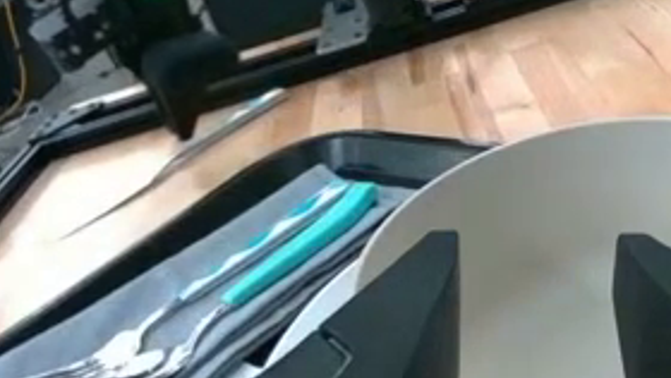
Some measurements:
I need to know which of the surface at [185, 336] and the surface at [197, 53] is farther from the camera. the surface at [197, 53]
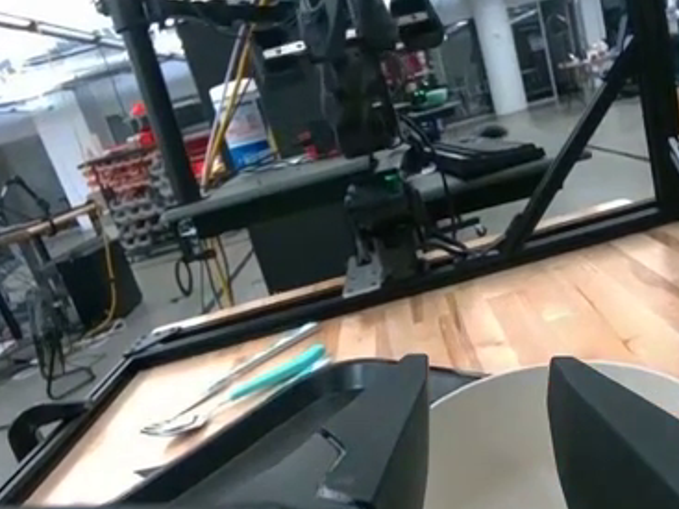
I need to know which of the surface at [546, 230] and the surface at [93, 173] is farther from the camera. the surface at [93, 173]
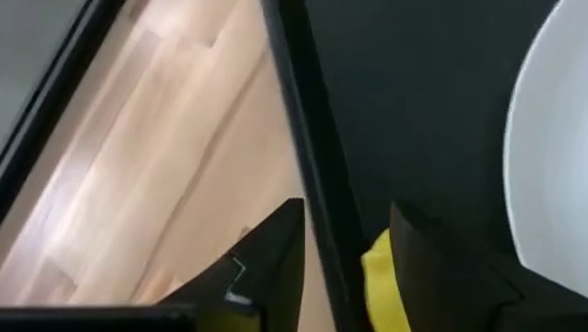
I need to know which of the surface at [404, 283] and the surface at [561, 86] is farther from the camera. the surface at [561, 86]
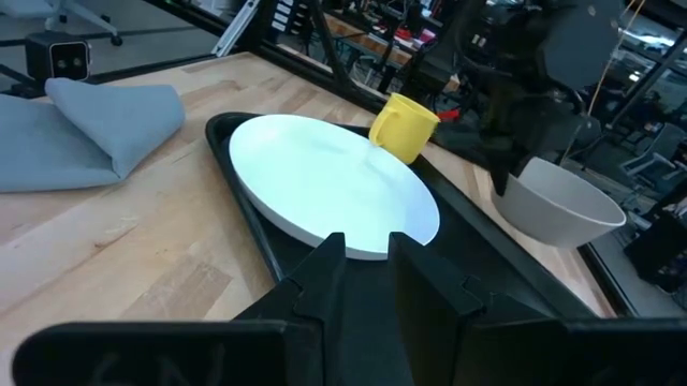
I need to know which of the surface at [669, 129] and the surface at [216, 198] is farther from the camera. the surface at [669, 129]
